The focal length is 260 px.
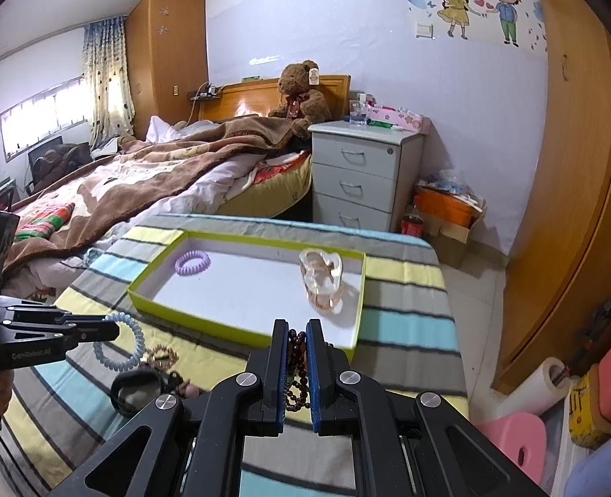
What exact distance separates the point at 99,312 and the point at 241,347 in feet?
0.738

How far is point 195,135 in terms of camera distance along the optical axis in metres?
1.316

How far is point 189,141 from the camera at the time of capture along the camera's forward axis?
1.307m

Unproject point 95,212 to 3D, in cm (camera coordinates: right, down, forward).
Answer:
(-67.4, -12.8, 63.1)

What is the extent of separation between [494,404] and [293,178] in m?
1.174

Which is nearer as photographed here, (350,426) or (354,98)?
(350,426)

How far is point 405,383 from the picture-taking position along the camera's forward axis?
212 millimetres

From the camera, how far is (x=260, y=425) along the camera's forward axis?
6.1 cm

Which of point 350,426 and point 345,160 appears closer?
point 350,426

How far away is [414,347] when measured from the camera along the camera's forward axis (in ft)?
0.809

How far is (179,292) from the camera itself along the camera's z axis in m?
0.312

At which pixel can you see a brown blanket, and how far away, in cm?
(135, 190), 75.9 cm

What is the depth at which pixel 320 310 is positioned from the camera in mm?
292

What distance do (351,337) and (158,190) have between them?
84.9 cm

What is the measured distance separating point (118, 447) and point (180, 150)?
1400 mm

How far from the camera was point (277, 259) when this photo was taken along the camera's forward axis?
0.369 metres

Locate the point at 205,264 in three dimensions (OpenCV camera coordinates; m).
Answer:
(-0.143, 0.022, 0.355)

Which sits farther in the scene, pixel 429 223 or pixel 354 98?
pixel 354 98

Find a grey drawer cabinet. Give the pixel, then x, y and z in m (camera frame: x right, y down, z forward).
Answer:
(359, 173), at (0.220, -0.304, 1.006)
